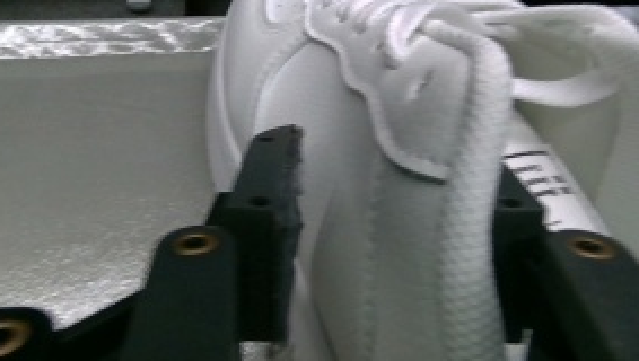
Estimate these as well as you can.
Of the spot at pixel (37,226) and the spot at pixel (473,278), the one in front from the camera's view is the spot at pixel (473,278).
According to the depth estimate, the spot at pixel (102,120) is one hundred eighty-six millimetres from the camera.
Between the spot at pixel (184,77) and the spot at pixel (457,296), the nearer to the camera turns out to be the spot at pixel (457,296).
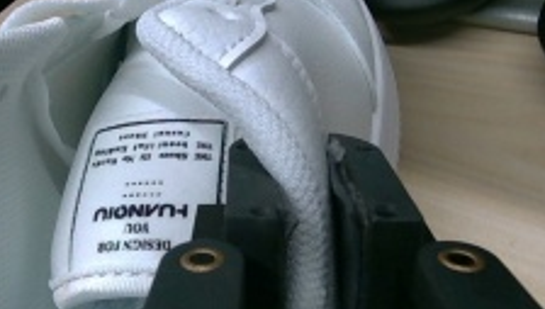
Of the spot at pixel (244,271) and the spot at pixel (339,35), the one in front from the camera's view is the spot at pixel (244,271).
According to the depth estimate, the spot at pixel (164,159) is one hundred seven millimetres from the camera.
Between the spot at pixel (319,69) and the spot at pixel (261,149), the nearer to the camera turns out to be the spot at pixel (261,149).
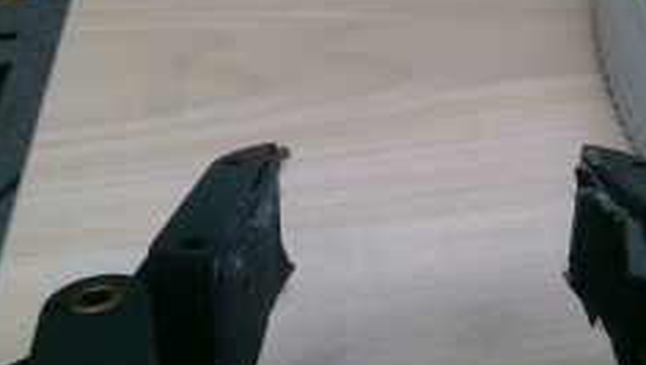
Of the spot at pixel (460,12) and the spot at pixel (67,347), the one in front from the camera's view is the spot at pixel (67,347).
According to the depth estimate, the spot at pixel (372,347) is one hundred twenty-two millimetres from the camera.
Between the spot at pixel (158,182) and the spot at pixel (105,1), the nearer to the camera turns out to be the spot at pixel (158,182).
